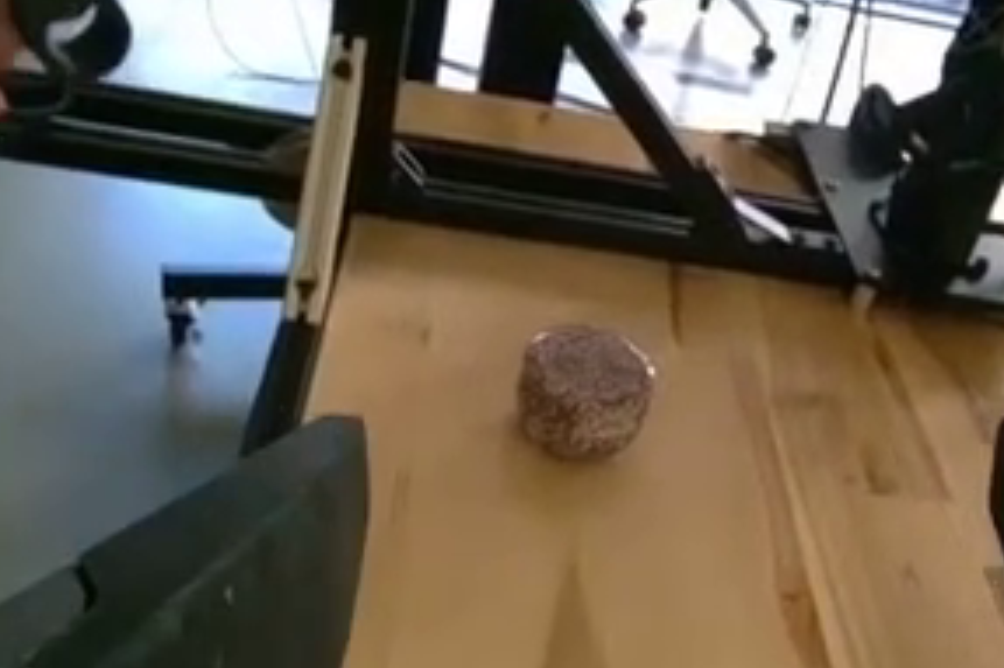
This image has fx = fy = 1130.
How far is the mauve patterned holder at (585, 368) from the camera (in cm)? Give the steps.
True size ≈ 6.3 cm
Edge pixels: (585, 327), (585, 459)
Size in pixels = 459 − 327 = 132 px
Depth = focal length × true size ÷ size in pixels = 1130 × 6.3 ÷ 132 = 53.9 cm
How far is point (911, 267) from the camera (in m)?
0.695
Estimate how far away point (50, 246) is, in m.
1.890
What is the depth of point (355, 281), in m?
0.605
